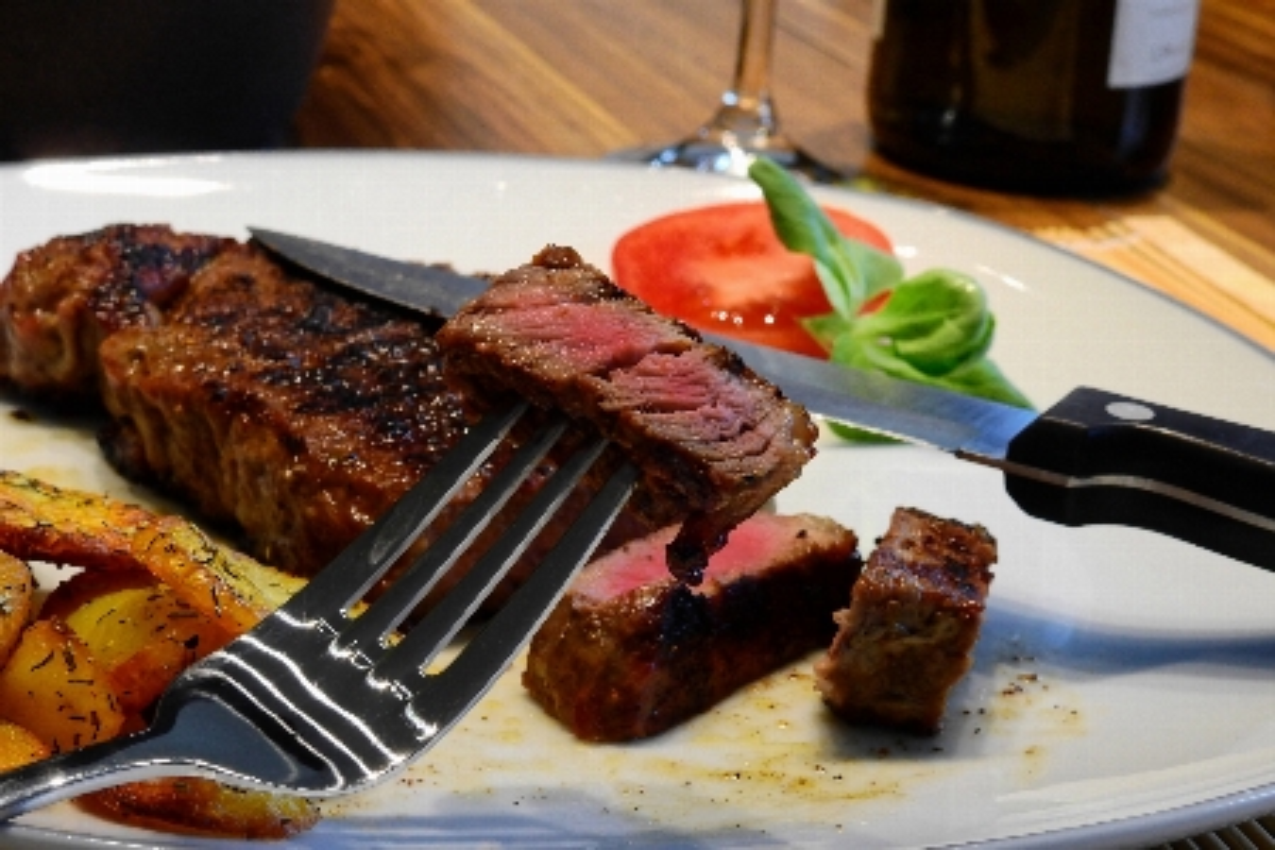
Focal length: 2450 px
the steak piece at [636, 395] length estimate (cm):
5.3
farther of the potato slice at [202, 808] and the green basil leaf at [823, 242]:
green basil leaf
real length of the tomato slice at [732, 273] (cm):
6.0
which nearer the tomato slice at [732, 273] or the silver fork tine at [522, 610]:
silver fork tine
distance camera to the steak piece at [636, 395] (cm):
36.1
